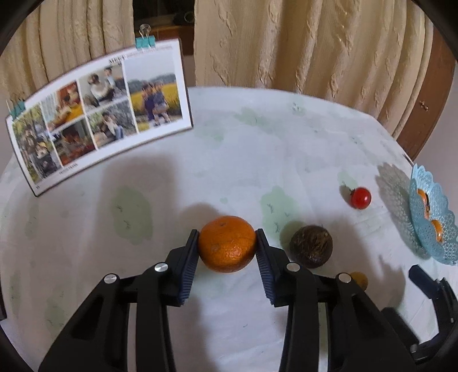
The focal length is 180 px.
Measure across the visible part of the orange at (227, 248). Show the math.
Real size ≈ 3.7 cm
Opposite edges: (227, 215), (227, 273)
Size in pixels = 273 − 215 = 58 px
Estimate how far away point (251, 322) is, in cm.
10.8
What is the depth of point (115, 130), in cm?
19.4
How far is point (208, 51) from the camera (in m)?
0.410
